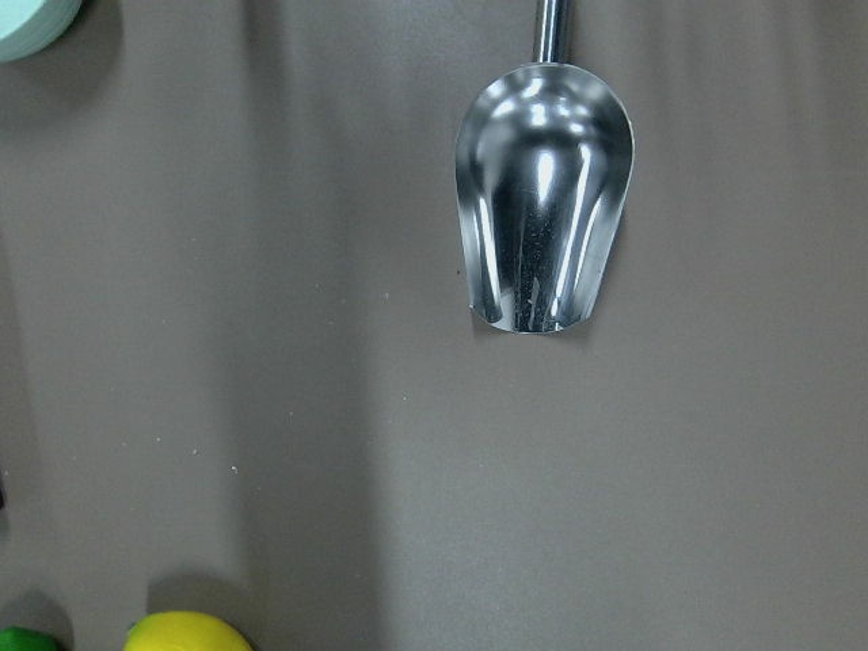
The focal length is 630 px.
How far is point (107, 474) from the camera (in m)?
0.389
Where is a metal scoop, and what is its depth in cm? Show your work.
Location: (545, 231)
Endpoints: (456, 166), (632, 166)
Size in pixels = 632 - 456 = 176 px
Physical size ≈ 9.4 cm
Distance = focal length · physical size / size in pixels = 630 · 9.4 / 176 = 33.6 cm
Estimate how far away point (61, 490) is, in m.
0.391
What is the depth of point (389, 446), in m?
0.379
